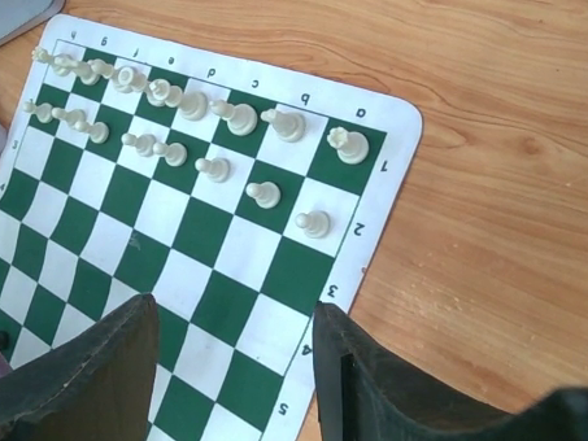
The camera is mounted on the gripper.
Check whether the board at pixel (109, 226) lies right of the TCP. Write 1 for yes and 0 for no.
0
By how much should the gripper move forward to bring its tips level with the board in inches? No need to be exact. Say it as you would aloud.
Seven inches.
